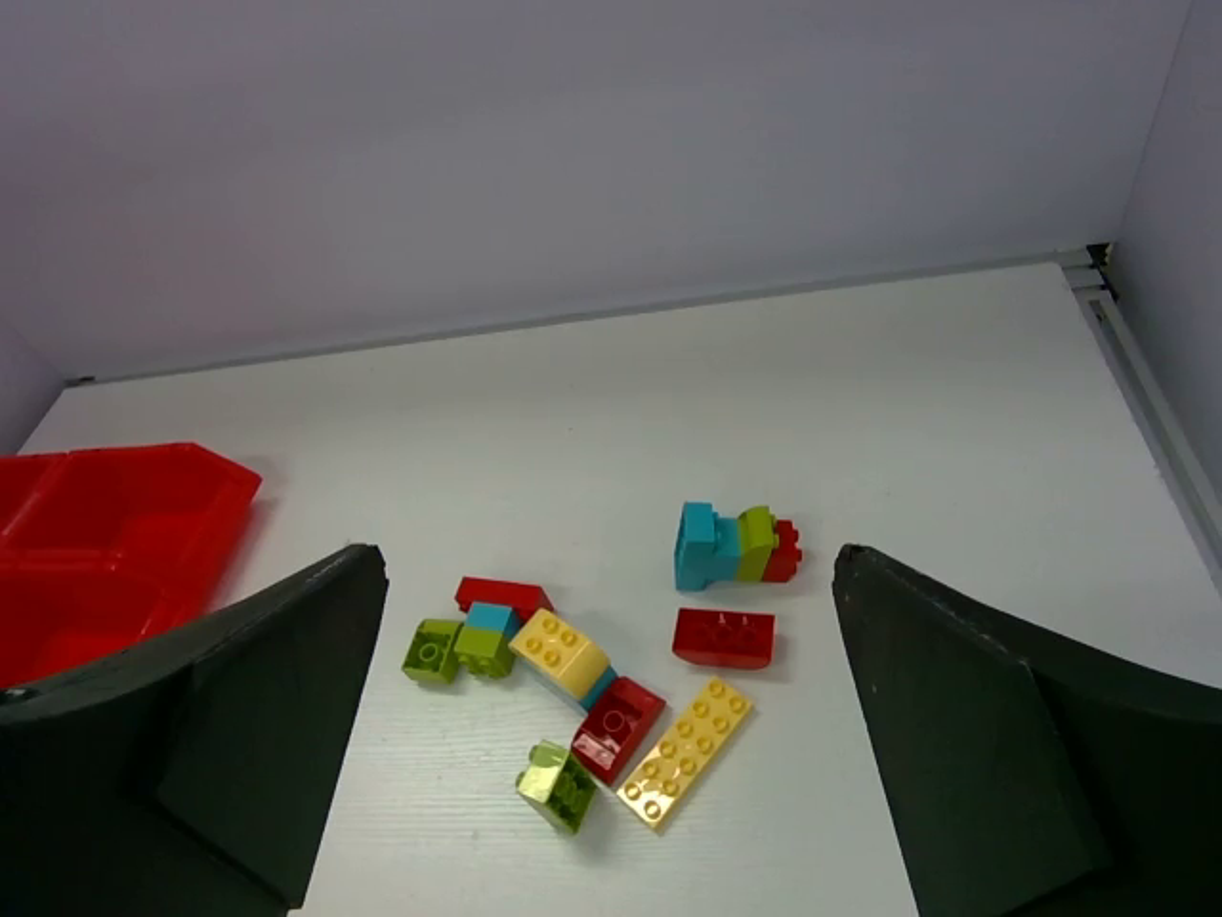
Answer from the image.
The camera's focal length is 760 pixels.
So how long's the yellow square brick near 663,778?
Around 9.4 centimetres
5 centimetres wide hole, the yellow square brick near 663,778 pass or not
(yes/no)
Yes
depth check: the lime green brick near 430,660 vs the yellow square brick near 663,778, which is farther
The lime green brick
